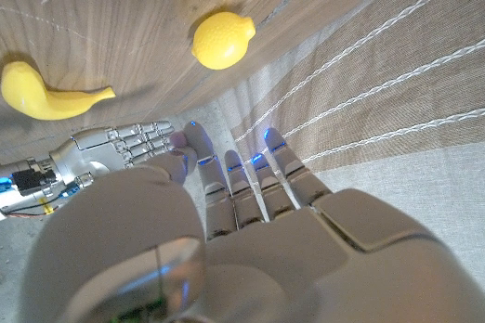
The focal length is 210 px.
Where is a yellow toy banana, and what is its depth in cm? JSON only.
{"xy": [42, 92], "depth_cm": 22.4}
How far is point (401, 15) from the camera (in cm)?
39.2
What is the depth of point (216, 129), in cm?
93.7
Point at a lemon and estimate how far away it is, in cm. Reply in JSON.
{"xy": [221, 40], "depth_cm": 23.9}
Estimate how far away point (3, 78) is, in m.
0.192
